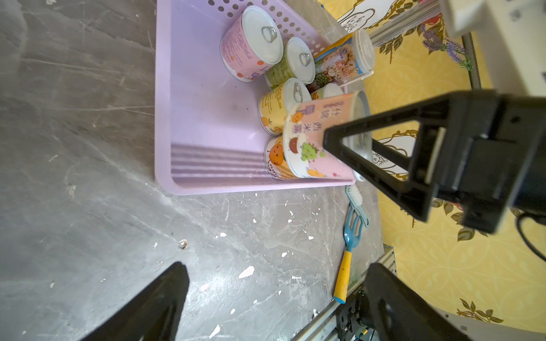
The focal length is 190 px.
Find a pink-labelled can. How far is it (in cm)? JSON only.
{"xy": [251, 44], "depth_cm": 25.8}
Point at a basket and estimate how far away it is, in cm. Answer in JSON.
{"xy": [211, 136], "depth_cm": 26.5}
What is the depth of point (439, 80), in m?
0.61
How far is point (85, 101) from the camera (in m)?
0.18
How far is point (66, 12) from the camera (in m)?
0.18
